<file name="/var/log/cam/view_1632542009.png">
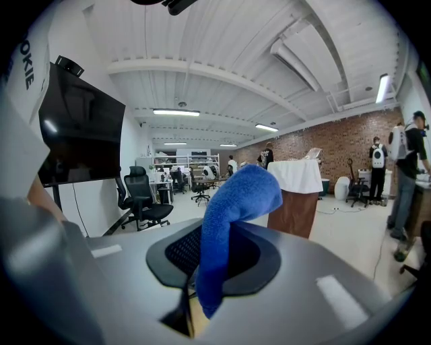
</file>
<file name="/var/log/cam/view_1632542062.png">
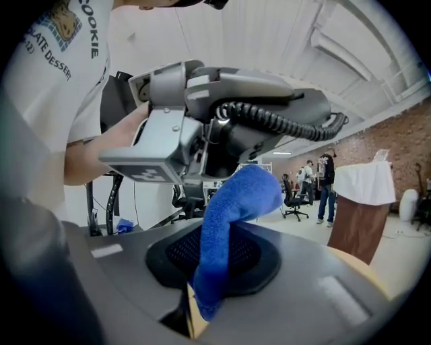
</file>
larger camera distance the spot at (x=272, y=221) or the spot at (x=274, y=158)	the spot at (x=274, y=158)
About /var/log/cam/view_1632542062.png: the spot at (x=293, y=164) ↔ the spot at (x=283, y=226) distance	3.96 metres
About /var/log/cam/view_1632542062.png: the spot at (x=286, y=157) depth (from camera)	4.56 metres
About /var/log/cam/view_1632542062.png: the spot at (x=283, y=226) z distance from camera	1.71 metres
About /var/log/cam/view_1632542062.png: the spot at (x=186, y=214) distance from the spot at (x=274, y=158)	4.80 metres
